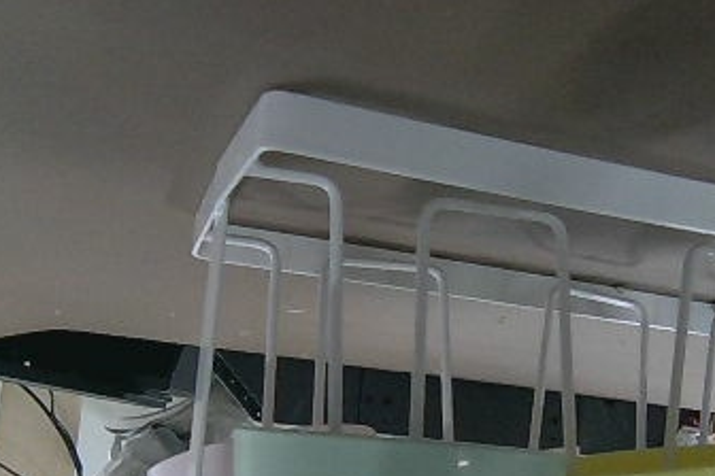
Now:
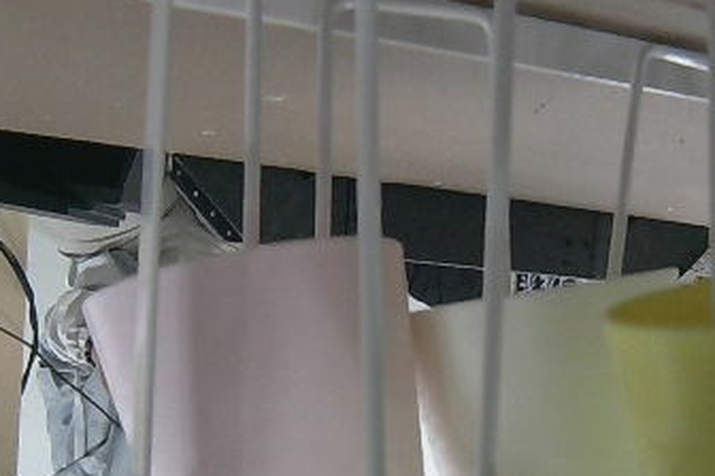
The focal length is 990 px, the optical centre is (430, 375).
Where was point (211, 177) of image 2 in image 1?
[244, 368]
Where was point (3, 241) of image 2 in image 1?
[58, 419]
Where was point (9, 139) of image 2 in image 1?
[79, 337]
